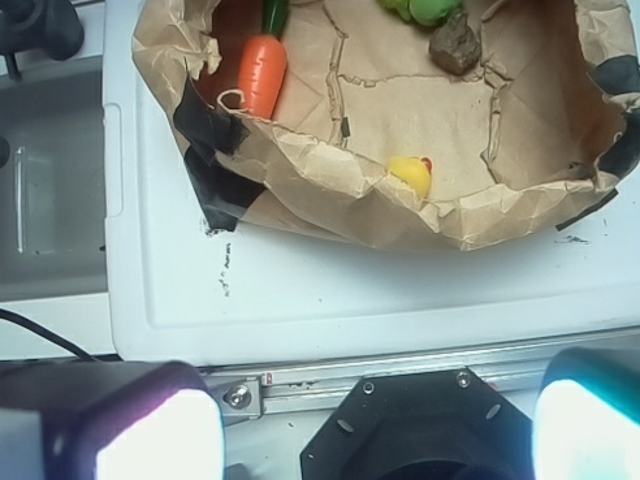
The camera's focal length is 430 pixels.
Can you estimate how far the white board at (401, 288) is from the rock at (455, 46), in inches? Round it. Format: JSON Answer: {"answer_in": 7}
Could a parallel gripper set to 3 inches close around the rock? Format: JSON Answer: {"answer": true}
